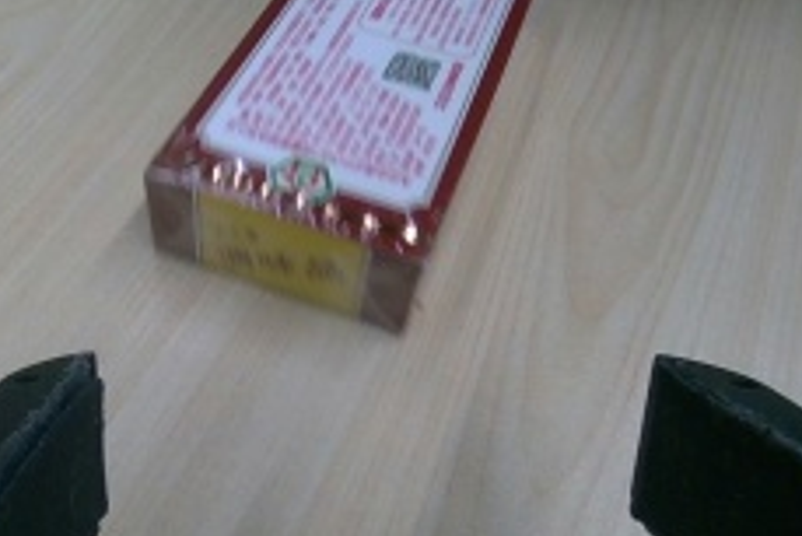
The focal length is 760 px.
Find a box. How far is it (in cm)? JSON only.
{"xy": [306, 166], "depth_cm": 15.3}
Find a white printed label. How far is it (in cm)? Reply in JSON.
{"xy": [348, 96], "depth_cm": 16.5}
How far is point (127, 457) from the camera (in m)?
0.144
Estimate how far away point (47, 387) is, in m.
0.084
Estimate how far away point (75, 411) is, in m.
0.085
